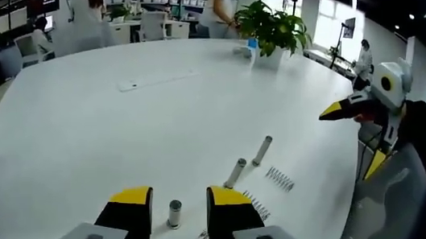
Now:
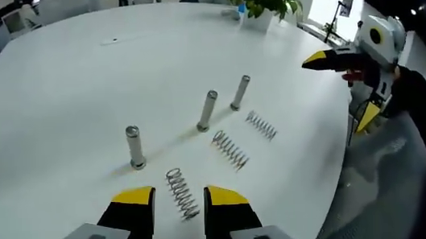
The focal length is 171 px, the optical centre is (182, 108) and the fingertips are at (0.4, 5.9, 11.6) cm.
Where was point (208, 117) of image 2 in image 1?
[235, 179]
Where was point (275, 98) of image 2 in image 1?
[291, 147]
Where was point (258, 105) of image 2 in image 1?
[276, 156]
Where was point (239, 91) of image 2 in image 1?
[261, 149]
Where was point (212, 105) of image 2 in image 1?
[240, 171]
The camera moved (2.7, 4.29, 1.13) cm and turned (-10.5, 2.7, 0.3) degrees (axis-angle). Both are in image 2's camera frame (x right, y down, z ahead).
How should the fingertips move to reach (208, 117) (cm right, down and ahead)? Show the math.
In image 1: (235, 179)
Lens distortion: too large to triangulate
Depth ≈ 20.6 cm
Right of the camera = (x − centre x) × depth ÷ focal length = (208 − 182) × 20.6 ÷ 171 = 3.1 cm
Down from the camera = (y − centre y) × depth ÷ focal length = (117 − 108) × 20.6 ÷ 171 = 1.1 cm
From the fingertips = (right, down, depth) − fingertips = (3.1, 1.1, 20.6) − (0.4, 5.9, 11.6) = (2.7, -4.8, 9.0) cm
Would the fingertips close on that exact spot? no
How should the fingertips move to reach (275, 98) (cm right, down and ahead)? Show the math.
In image 1: (291, 147)
Lens distortion: too large to triangulate
Depth ≈ 29.6 cm
Right of the camera ≈ 18.2 cm
Down from the camera ≈ -2.0 cm
From the fingertips = (right, down, depth) − fingertips = (18.2, -2.0, 29.6) − (0.4, 5.9, 11.6) = (17.8, -7.9, 18.0) cm
Would the fingertips close on that exact spot? no
